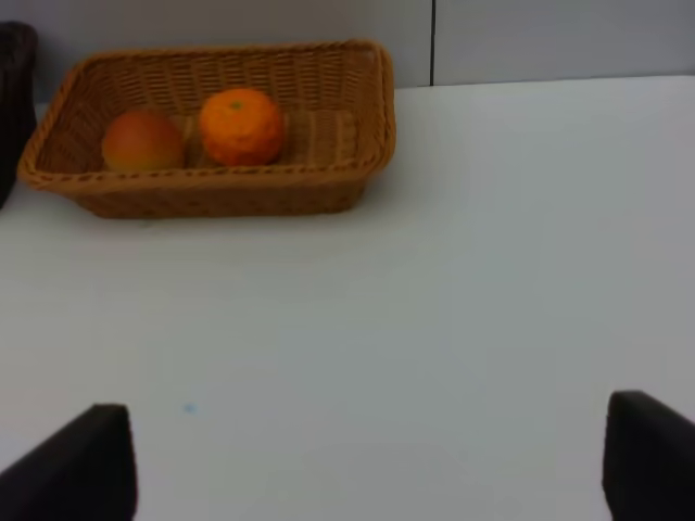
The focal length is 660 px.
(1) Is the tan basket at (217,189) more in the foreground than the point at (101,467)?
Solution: No
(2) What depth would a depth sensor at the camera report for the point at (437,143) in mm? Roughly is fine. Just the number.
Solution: 621
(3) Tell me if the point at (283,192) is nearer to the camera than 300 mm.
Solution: No
